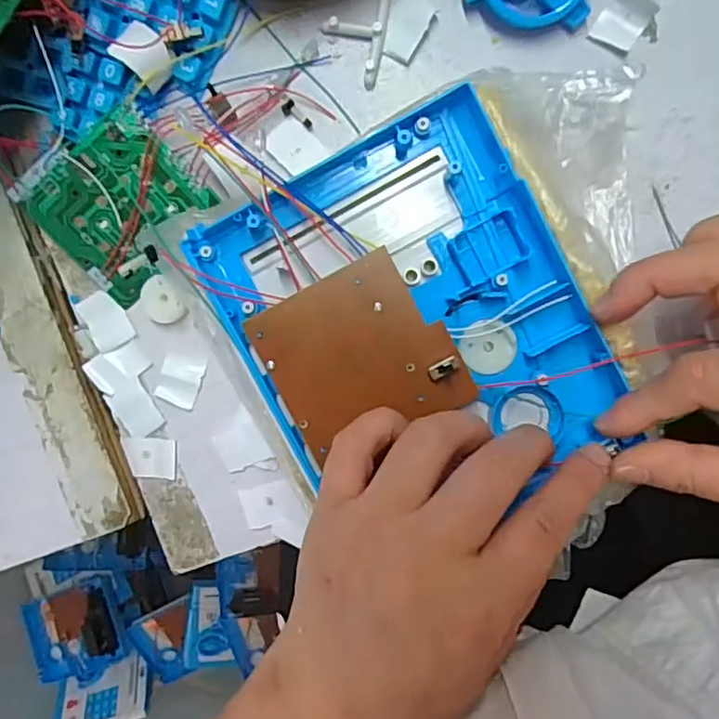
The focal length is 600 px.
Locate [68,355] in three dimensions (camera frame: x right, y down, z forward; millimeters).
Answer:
(-141, -2, 288)

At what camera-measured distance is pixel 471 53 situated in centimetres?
27.7

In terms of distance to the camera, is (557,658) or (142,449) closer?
(557,658)

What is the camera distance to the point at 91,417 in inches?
11.44

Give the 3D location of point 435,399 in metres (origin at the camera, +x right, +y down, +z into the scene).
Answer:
(0.031, 0.017, 0.247)

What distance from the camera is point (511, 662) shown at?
0.24 m

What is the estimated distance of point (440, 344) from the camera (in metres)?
0.25

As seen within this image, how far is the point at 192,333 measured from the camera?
0.959ft

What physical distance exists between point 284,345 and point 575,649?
167mm

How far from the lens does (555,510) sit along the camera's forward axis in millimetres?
211

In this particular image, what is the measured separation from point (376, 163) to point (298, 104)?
0.07 m

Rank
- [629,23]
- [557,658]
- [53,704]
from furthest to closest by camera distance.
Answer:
[53,704]
[629,23]
[557,658]

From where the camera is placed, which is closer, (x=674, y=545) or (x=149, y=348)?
(x=149, y=348)

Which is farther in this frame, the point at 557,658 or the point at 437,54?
the point at 437,54

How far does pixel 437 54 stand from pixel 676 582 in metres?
0.26

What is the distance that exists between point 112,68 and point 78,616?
0.93 m

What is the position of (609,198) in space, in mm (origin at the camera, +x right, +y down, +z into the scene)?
(113, -73, 269)

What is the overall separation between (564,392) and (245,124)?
0.19 meters

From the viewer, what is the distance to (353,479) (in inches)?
8.75

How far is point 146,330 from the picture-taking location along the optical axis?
11.65 inches

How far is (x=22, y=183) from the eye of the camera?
0.899 feet

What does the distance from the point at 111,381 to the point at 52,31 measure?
0.16 meters

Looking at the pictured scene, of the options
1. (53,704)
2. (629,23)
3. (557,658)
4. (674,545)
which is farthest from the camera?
(53,704)
